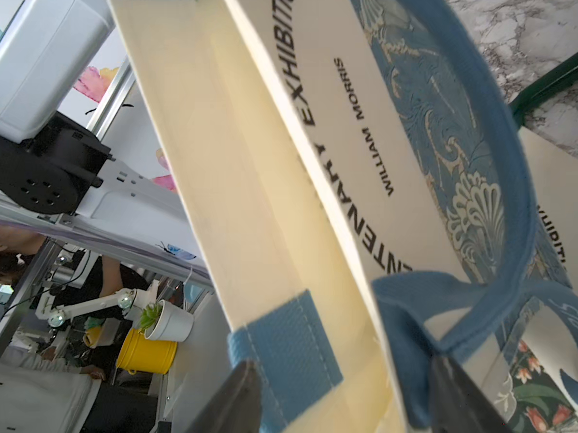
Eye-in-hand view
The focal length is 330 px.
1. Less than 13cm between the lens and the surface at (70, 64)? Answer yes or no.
No
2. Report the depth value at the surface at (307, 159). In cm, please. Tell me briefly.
I'd estimate 8.9cm.
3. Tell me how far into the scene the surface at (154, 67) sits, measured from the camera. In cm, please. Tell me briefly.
Its depth is about 12.3cm.
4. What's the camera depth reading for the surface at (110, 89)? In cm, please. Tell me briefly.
About 64.9cm from the camera.
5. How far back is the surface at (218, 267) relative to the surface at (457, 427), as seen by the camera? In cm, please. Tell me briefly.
About 4.8cm further away.
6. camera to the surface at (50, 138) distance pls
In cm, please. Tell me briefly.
I'd estimate 37.6cm.
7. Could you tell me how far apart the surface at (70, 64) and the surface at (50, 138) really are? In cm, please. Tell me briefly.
I get 10.0cm.
